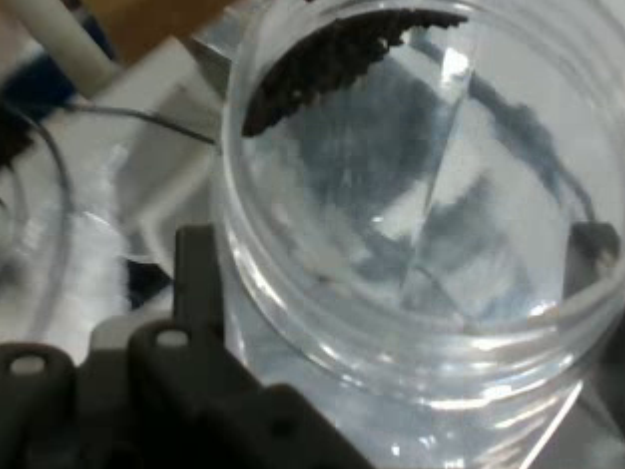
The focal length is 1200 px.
Distance of the spot at 166,78 from camera < 440 millimeters?

no

camera to the spot at 610,376 distance pls
(in mm)

It's about 178 millimeters away.

How far from the camera would you say the spot at 90,56 is? (in mm)

Looks like 1020 millimeters.

Straight-line distance, the spot at 90,56 to the spot at 166,78? (in mm)

About 71 millimeters apart.

